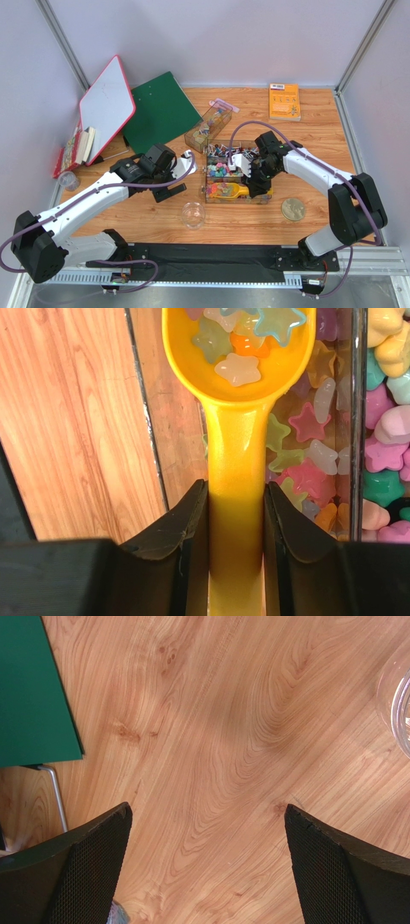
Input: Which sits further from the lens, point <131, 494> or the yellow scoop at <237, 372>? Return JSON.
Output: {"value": "point <131, 494>"}
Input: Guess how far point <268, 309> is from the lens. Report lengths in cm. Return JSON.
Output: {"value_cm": 10.3}
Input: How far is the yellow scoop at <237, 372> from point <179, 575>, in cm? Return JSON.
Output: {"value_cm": 7.1}
